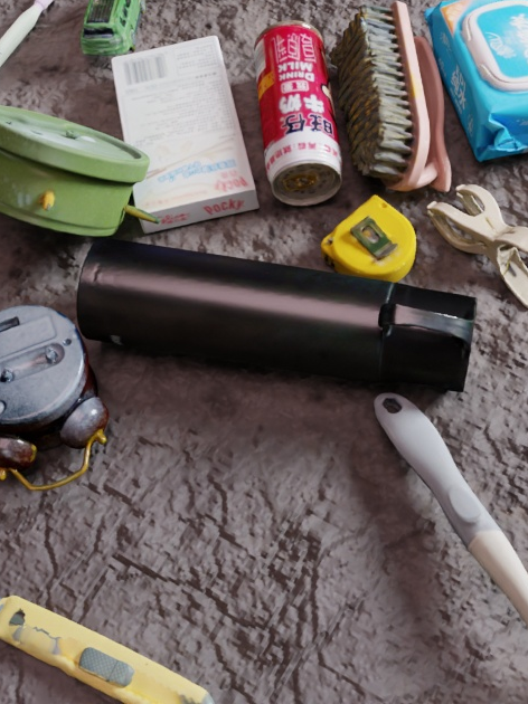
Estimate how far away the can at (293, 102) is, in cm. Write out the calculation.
Opposite edges: (287, 22), (308, 206)
Actual size across the view ~ 13.3 cm
Size in the image = sqrt((308 - 287)**2 + (206 - 22)**2) = 185 px
Focal length ~ 1030 px
Distance from the camera = focal length * actual size / size in the image = 1030 * 13.3 / 185 = 74.0 cm
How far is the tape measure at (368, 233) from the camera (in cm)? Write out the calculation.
Opposite edges: (338, 271), (401, 212)
Actual size across the view ~ 5.8 cm
Size in the image = sqrt((401 - 338)**2 + (271 - 212)**2) = 86 px
Distance from the camera = focal length * actual size / size in the image = 1030 * 5.8 / 86 = 69.5 cm
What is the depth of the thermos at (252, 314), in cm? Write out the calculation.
Opposite edges: (75, 291), (471, 351)
Actual size across the view ~ 24.7 cm
Size in the image = sqrt((471 - 75)**2 + (351 - 291)**2) = 401 px
Distance from the camera = focal length * actual size / size in the image = 1030 * 24.7 / 401 = 63.4 cm
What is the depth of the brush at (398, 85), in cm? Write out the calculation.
Opposite edges: (374, 5), (405, 191)
Actual size across the view ~ 13.5 cm
Size in the image = sqrt((405 - 374)**2 + (191 - 5)**2) = 189 px
Distance from the camera = focal length * actual size / size in the image = 1030 * 13.5 / 189 = 73.6 cm
